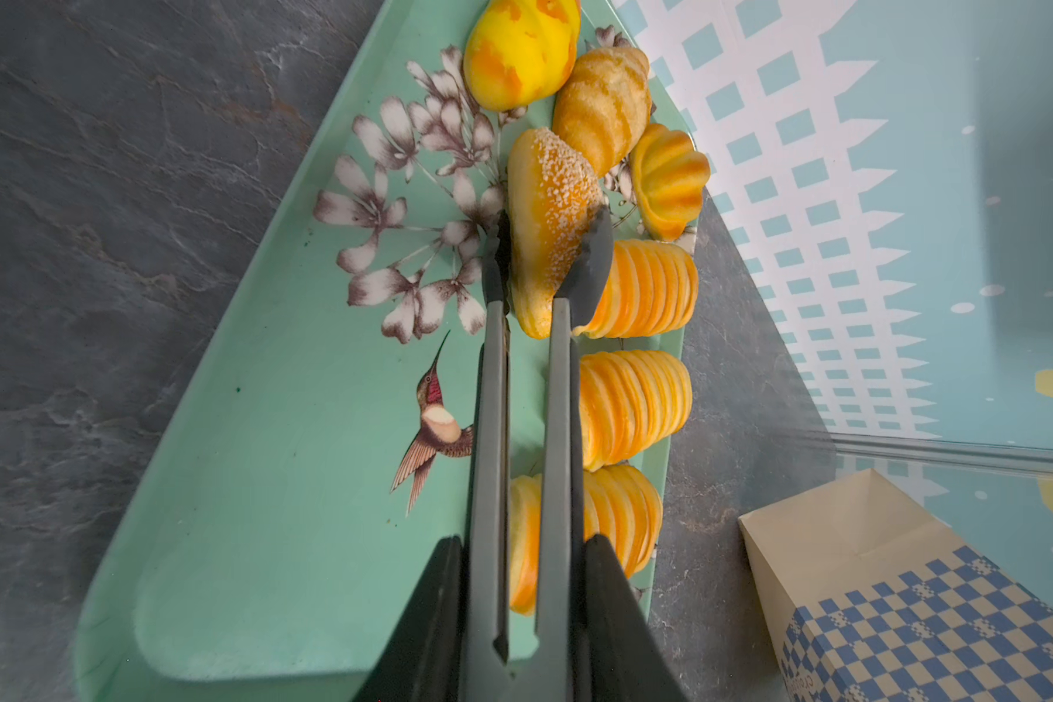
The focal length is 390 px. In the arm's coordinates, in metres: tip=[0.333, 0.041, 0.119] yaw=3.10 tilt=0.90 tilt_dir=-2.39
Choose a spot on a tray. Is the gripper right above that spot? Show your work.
Tray: at (290, 486)
Spot straight below the gripper: (351, 487)
Error right in the image ≈ -0.024 m
Error up in the image ≈ 0.004 m
Image right, in the arm's axes = (cos(yaw), sin(yaw)) = (cos(3.10), sin(3.10)) = (-0.999, 0.042)
Image up, in the arm's axes = (-sin(yaw), cos(yaw)) = (-0.042, -0.999)
Move = error right × image right + error up × image up = -0.024 × (-0.999, 0.042) + 0.004 × (-0.042, -0.999) = (0.024, -0.005) m
New position = tip + move = (0.333, 0.041) + (0.024, -0.005) = (0.357, 0.036) m
Distance to move = √(0.024² + (-0.005)²) = 0.025 m
Lined up (within 0.02 m)? 0.025 ≥ 0.02, so no
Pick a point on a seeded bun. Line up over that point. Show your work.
Seeded bun: at (549, 212)
Spot straight below the gripper: (351, 487)
Error right in the image ≈ 0.057 m
Error up in the image ≈ 0.114 m
Image right, in the arm's axes = (cos(yaw), sin(yaw)) = (cos(3.10), sin(3.10)) = (-0.999, 0.042)
Image up, in the arm's axes = (-sin(yaw), cos(yaw)) = (-0.042, -0.999)
Move = error right × image right + error up × image up = 0.057 × (-0.999, 0.042) + 0.114 × (-0.042, -0.999) = (-0.062, -0.111) m
New position = tip + move = (0.333, 0.041) + (-0.062, -0.111) = (0.271, -0.070) m
Distance to move = √((-0.062)² + (-0.111)²) = 0.127 m
Already lined up (within 0.02 m)? 0.127 ≥ 0.02, so no
